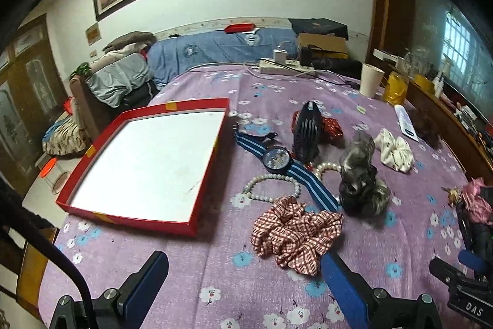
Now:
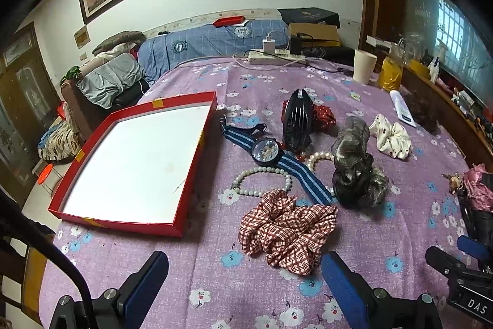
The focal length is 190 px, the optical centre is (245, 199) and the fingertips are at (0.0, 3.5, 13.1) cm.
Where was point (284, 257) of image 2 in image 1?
[293, 258]
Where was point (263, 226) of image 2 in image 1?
[275, 228]
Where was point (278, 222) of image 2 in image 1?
[288, 226]
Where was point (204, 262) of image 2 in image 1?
[215, 261]
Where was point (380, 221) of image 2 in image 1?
[381, 230]
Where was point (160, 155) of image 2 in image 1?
[174, 156]
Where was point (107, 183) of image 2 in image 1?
[118, 180]
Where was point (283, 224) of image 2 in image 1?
[293, 228]
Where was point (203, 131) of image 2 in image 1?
[218, 136]
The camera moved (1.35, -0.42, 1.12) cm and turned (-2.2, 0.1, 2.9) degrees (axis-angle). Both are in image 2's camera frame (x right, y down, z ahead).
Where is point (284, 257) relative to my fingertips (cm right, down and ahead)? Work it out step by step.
Same point in image 1: (293, 258)
Lens distortion: too large to triangulate
Estimated depth: about 16.1 cm
Right of the camera: about 3.4 cm
Down from the camera: about 5.2 cm
Offset = (right, down, depth) - fingertips = (3.4, 5.2, 16.1) - (0.0, 3.5, 13.1) = (3.4, 1.7, 3.0) cm
Is that point where the fingertips would close? no
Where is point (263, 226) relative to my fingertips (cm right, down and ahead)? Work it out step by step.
Same point in image 1: (275, 228)
Lens distortion: small
Corrected for the turn = (275, 228) rotated by (2.2, -0.1, -2.9) degrees = (276, 219)
Disparity in x = 276 - 263 = 13 px
Pixels from centre = 276 - 245 = 31 px
Depth = (focal length * move right - pixels from centre * move ahead) / disparity = (190 * 1.35 - 31 * 1.12) / 13 = (256.5 - 34.72) / 13 = 221.78 / 13 = 17.1 cm
Right of the camera = (x - centre x) * depth / focal length = (263 - 245) * 17.1 / 190 = 1.6 cm
Down from the camera = (y - centre y) * depth / focal length = (226 - 199) * 17.1 / 190 = 2.4 cm
Offset = (right, down, depth) - fingertips = (1.6, 2.4, 17.1) - (0.0, 3.5, 13.1) = (1.6, -1.1, 4.0) cm
Is that point where the fingertips would close? no
